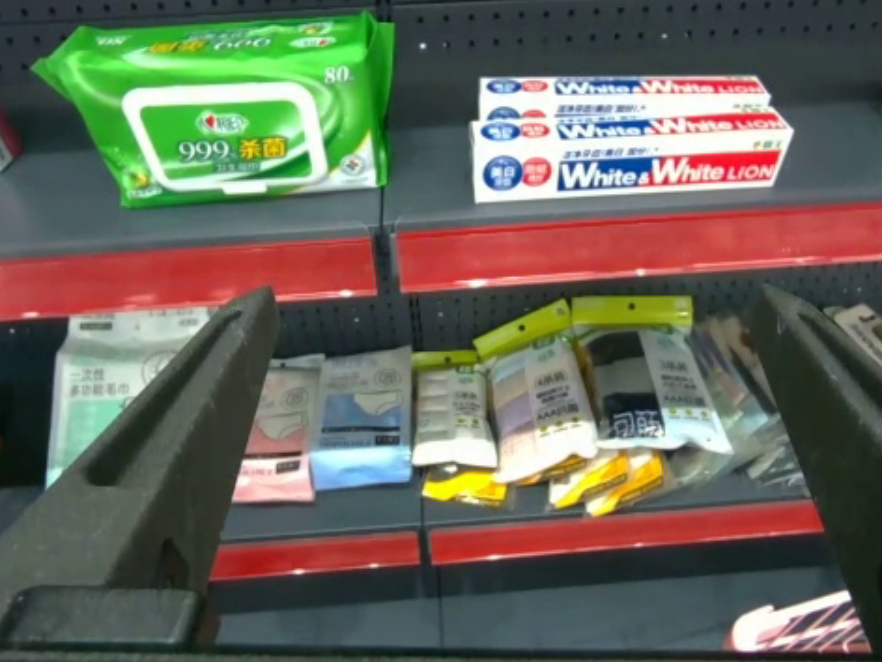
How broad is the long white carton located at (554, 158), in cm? 4.5 centimetres
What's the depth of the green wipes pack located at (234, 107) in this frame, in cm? 36.5 centimetres
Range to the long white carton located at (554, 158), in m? 0.385 metres
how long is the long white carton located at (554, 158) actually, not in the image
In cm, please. 19.9 centimetres
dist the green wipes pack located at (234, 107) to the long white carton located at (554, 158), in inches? 7.6 inches
